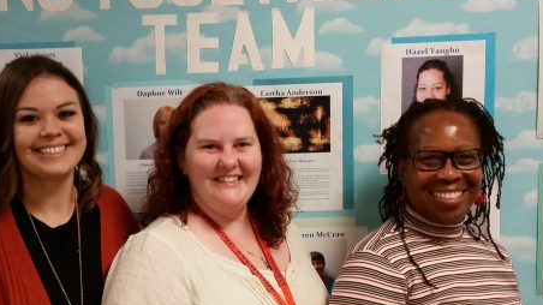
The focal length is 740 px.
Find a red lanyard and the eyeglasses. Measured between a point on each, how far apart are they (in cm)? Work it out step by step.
Red lanyard: at (266, 282), depth: about 130.4 cm
Eyeglasses: at (441, 159), depth: about 135.6 cm
Offset in the image plane: about 39.5 cm
Depth offset = 135.6 - 130.4 = 5.2 cm
Distance = sqrt(offset in the image plane^2 + depth offset^2) = sqrt(39.5^2 + 5.2^2) = 39.8 cm
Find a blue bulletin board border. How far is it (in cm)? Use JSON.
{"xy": [318, 34], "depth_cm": 157.8}
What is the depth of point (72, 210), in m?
1.391
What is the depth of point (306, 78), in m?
1.589
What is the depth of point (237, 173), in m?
1.296
